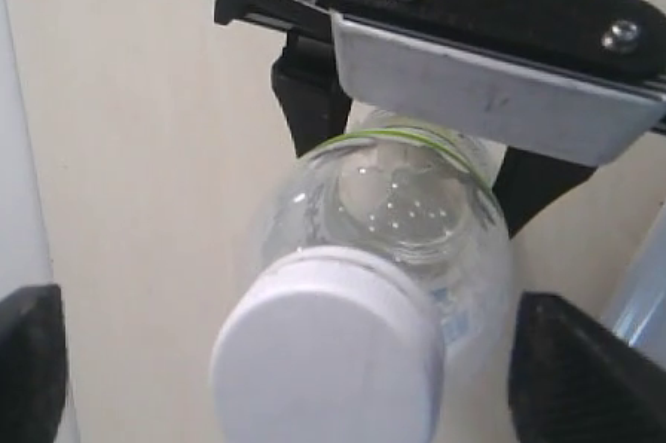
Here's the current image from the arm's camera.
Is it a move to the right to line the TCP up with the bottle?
Yes
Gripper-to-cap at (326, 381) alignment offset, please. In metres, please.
0.005 meters to the right and 0.006 meters down
